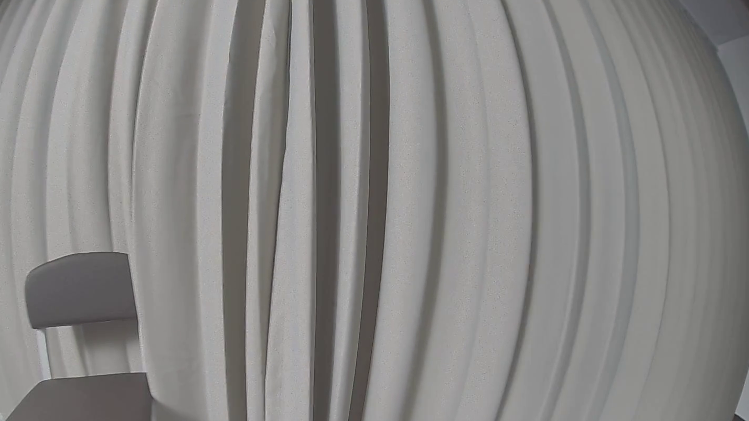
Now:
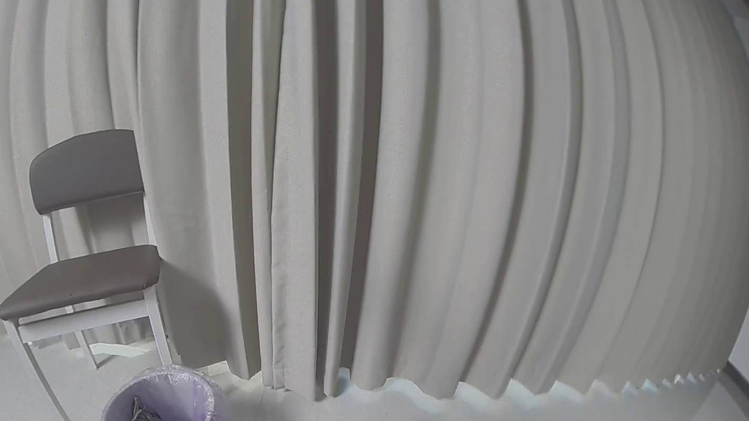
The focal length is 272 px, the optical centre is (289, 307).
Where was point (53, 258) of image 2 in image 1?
[46, 375]
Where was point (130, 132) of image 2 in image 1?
[126, 257]
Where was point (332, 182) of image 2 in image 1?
[328, 347]
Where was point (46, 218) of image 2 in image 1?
[41, 334]
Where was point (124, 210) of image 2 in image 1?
[119, 331]
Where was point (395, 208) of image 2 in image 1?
[392, 371]
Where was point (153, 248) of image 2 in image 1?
[146, 383]
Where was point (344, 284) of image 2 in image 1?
out of view
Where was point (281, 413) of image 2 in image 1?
out of view
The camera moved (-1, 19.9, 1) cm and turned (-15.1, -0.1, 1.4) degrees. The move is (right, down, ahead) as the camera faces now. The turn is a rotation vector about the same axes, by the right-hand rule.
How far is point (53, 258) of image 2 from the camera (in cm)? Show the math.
In image 1: (46, 375)
Lens distortion: too large to triangulate
Depth ≈ 68.7 cm
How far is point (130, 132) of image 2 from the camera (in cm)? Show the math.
In image 1: (126, 257)
Lens distortion: too large to triangulate
Depth ≈ 64.1 cm
